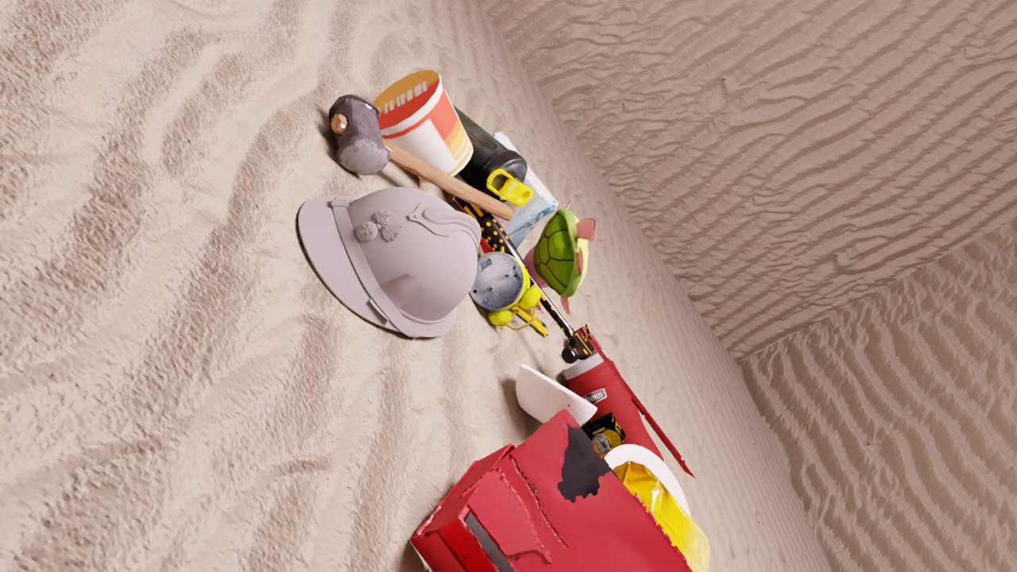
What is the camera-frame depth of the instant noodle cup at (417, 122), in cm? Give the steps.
Edges: (407, 75), (455, 176)
Actual span across the view ≈ 16.2 cm
Span in pixels = sqrt((455 - 407)^2 + (176 - 75)^2) = 112 px
Focal length ≈ 730 px
Depth = focal length * actual span / span in pixels = 730 * 16.2 / 112 = 105.6 cm
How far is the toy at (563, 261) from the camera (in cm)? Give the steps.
Edges: (593, 219), (561, 303)
Actual span across the view ≈ 14.5 cm
Span in pixels = sqrt((593 - 561)^2 + (303 - 219)^2) = 90 px
Depth = focal length * actual span / span in pixels = 730 * 14.5 / 90 = 117.6 cm
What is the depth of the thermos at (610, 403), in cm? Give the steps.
Edges: (595, 353), (662, 457)
Actual span across the view ≈ 19.7 cm
Span in pixels = sqrt((662 - 595)^2 + (457 - 353)^2) = 124 px
Depth = focal length * actual span / span in pixels = 730 * 19.7 / 124 = 116.0 cm
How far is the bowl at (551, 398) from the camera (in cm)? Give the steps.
Edges: (516, 377), (588, 421)
Actual span across the view ≈ 11.1 cm
Span in pixels = sqrt((588 - 516)^2 + (421 - 377)^2) = 84 px
Depth = focal length * actual span / span in pixels = 730 * 11.1 / 84 = 96.5 cm
